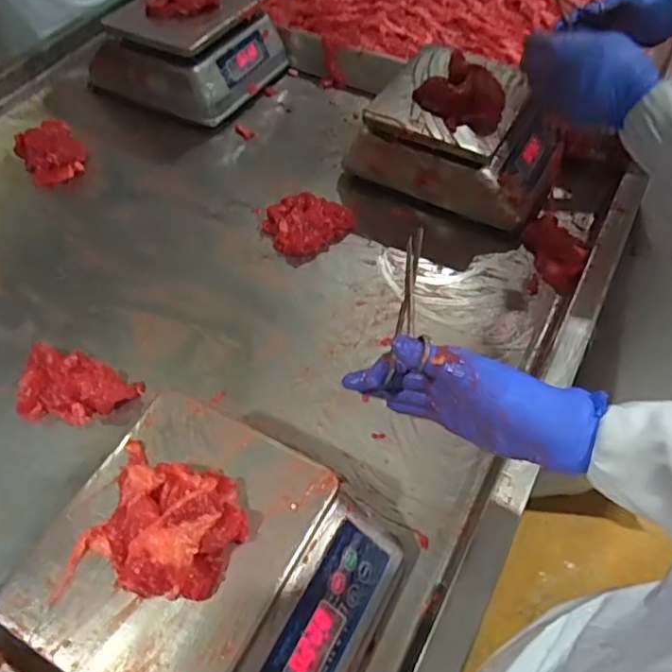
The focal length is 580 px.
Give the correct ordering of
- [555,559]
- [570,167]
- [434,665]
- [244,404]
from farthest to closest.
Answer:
[555,559]
[570,167]
[244,404]
[434,665]

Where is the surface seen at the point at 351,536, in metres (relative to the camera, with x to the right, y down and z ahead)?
(0.013, 0.174, 0.503)

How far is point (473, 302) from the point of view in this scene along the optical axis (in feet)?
2.434

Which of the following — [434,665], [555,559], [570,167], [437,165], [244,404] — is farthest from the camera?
[555,559]

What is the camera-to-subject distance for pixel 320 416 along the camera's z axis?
0.657 meters

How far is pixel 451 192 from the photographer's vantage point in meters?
0.810

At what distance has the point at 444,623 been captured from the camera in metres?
0.508

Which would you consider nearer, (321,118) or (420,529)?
(420,529)

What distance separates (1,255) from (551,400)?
751 millimetres

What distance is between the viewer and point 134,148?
937mm

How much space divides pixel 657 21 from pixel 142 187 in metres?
0.764

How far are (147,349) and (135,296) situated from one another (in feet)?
0.295

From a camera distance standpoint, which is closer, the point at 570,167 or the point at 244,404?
the point at 244,404

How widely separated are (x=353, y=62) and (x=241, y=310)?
545 millimetres

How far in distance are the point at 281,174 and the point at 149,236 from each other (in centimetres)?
24.5

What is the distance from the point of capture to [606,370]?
3.270 ft

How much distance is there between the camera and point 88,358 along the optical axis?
0.680m

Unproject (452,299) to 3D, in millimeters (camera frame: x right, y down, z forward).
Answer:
(148, -47, 744)

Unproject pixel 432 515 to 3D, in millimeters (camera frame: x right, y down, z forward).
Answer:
(98, 183, 590)

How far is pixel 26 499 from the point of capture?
23.94 inches

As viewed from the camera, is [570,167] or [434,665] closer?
[434,665]

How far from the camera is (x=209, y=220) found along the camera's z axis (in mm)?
841

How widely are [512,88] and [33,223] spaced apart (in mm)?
712
